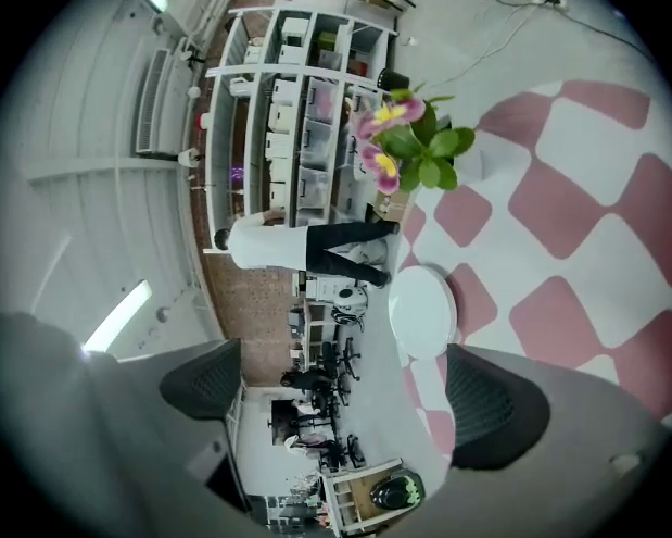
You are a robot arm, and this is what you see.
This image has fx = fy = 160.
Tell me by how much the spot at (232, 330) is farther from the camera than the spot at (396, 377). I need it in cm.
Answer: 166 centimeters.
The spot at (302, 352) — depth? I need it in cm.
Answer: 311 centimeters.
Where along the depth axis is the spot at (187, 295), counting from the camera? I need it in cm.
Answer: 215 centimeters.
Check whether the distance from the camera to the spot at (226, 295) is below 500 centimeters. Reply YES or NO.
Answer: YES.
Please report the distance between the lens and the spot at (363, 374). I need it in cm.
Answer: 201 centimeters.
